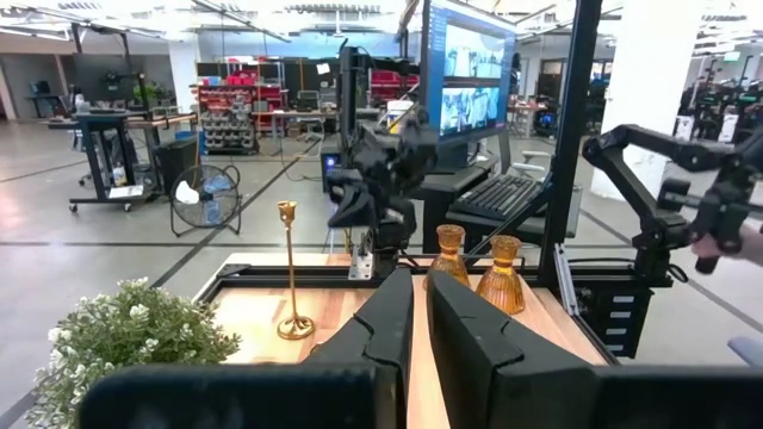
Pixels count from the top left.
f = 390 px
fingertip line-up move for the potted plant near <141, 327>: 23.3 centimeters left and 15.8 centimeters down
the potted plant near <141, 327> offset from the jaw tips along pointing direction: 19.7 centimeters
